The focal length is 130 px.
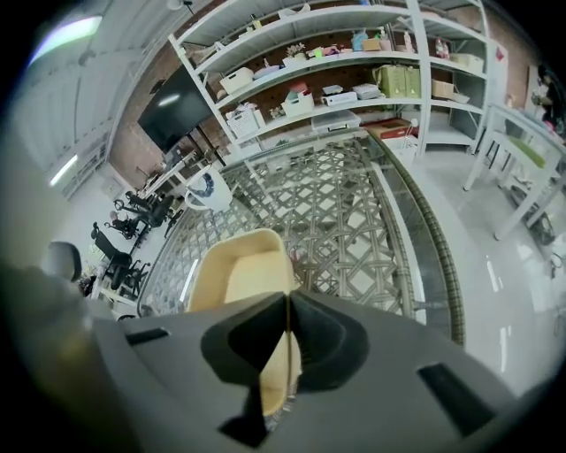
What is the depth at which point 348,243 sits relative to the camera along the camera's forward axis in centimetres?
15.6

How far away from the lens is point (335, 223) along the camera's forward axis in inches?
7.09

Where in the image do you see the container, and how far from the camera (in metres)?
(240, 271), 0.158 metres

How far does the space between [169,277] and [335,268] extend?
1.199 feet

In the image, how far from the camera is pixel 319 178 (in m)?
0.25

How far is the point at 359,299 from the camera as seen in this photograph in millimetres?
116

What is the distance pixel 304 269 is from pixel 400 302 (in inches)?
4.35

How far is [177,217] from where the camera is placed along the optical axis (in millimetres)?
2000

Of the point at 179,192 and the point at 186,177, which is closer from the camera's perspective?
the point at 186,177

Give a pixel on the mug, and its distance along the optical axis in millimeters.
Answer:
(206,187), 239 millimeters

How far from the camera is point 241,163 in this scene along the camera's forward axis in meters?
0.47

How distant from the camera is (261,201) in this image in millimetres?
279

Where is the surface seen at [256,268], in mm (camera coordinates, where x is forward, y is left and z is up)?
(154, 37, -53)

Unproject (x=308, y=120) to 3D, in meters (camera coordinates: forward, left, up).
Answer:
(1.459, -0.261, 1.345)

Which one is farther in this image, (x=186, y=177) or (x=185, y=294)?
(x=186, y=177)

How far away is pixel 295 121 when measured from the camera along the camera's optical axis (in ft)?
4.88

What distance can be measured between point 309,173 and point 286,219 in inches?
4.98

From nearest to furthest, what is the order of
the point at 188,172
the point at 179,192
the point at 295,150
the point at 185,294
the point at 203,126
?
the point at 185,294, the point at 295,150, the point at 203,126, the point at 188,172, the point at 179,192

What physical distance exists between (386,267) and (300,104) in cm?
128.5
